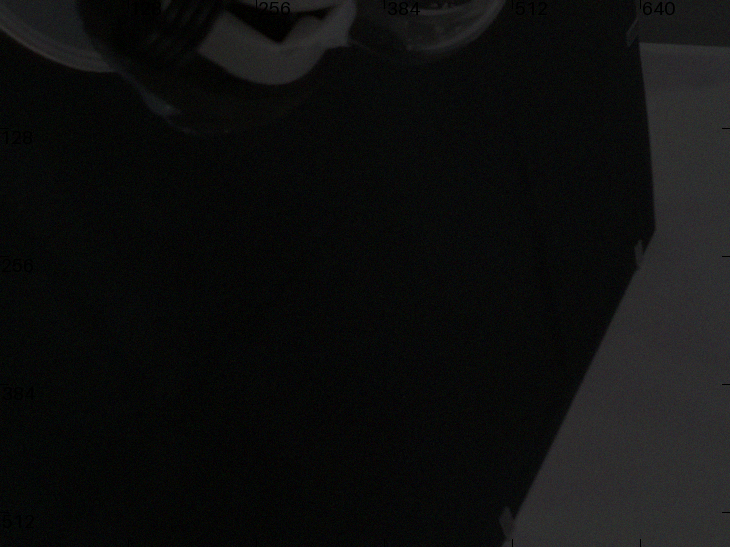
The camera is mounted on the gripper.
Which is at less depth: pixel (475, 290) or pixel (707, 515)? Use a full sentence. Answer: Comparing pixel (475, 290) with pixel (707, 515), the nearer to the camera is pixel (475, 290).
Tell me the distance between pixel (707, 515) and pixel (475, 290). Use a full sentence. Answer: The actual distance between pixel (707, 515) and pixel (475, 290) is close to 37.8 centimetres.
